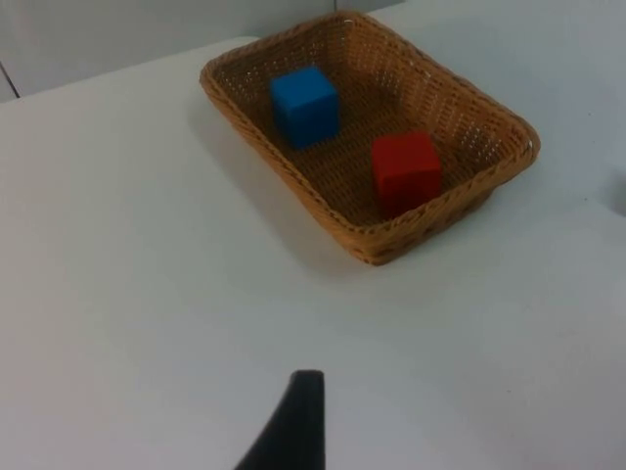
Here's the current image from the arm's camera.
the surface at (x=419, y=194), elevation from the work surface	3.8 cm
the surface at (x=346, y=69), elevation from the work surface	1.6 cm
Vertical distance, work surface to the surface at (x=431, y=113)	3.0 cm
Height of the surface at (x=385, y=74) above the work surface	3.2 cm
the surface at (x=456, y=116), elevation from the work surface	4.2 cm
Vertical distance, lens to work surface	39.5 cm
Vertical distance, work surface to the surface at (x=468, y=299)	0.0 cm
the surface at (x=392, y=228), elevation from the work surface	6.6 cm
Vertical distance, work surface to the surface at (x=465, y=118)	4.5 cm
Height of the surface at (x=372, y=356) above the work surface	0.0 cm
